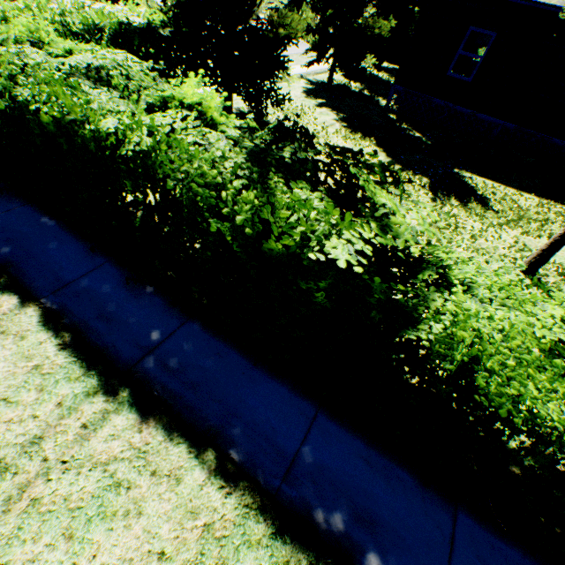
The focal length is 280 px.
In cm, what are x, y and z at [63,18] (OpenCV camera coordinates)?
(-422, -509, 544)

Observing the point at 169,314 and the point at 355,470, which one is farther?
the point at 169,314

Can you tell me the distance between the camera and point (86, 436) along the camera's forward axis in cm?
300

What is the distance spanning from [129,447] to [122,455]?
0.09 metres

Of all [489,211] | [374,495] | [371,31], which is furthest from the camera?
[371,31]

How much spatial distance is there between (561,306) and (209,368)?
151 inches

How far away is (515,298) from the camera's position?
2.77 m

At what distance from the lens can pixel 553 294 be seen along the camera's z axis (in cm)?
271

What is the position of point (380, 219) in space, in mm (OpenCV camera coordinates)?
(871, -564, 2523)

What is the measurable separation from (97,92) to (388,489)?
565 cm

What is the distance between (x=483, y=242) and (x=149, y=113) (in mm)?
7863

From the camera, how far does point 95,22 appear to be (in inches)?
235

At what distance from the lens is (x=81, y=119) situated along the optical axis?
3166mm

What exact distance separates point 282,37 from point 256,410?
10.00m

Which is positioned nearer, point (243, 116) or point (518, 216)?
point (518, 216)

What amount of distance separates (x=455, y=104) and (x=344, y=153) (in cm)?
1345

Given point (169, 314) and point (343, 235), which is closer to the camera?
point (343, 235)

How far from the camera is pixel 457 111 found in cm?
1280

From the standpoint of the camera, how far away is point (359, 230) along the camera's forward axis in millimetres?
2428

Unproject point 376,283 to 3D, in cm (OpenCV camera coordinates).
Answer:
(81, 1, 242)

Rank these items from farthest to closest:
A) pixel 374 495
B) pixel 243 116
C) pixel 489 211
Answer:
pixel 243 116, pixel 489 211, pixel 374 495

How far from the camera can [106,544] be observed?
2504 millimetres

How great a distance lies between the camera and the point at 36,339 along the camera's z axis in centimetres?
359
